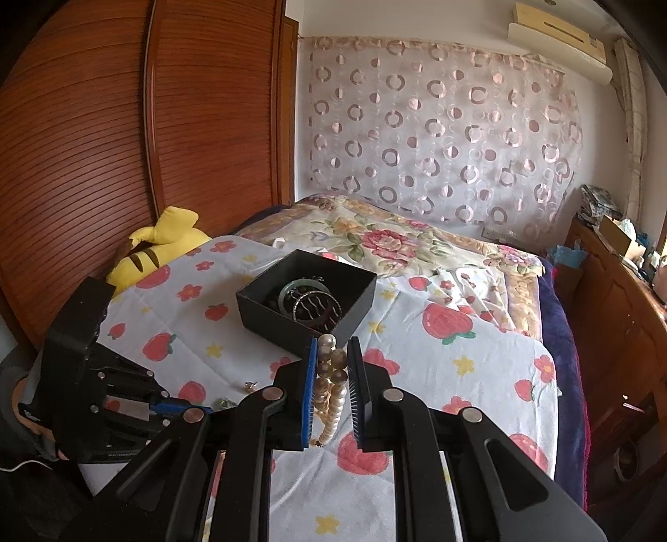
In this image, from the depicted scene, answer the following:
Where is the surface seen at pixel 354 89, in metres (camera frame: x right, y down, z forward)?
(0.179, -1.555, 1.653)

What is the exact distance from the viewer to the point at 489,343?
0.301 metres

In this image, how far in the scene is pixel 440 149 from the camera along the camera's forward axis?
5.373ft

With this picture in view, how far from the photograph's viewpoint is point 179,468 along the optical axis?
4.1cm

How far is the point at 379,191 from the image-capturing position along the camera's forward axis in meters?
2.060

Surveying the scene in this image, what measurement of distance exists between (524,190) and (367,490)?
6.844ft

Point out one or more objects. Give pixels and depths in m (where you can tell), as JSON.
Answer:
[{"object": "wooden dresser", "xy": [616, 300]}, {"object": "floral quilt", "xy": [374, 240], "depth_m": 1.132}, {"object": "yellow plush toy", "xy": [161, 246], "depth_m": 0.665}, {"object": "pearl necklace", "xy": [332, 392]}]

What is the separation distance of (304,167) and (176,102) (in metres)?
1.685

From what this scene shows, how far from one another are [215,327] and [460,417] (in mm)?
321

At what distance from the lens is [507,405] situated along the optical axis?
0.221 m

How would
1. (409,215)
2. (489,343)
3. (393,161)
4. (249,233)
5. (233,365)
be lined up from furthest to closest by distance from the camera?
(409,215) > (393,161) > (249,233) > (489,343) > (233,365)

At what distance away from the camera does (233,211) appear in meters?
1.146

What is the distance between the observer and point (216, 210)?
1049 mm

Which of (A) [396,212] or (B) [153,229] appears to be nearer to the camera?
(B) [153,229]

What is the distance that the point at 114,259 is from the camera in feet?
1.780

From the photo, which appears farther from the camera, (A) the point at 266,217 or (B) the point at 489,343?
(A) the point at 266,217

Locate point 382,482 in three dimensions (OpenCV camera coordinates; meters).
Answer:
(0.043, 0.175, 0.169)

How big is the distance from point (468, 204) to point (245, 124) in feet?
5.465
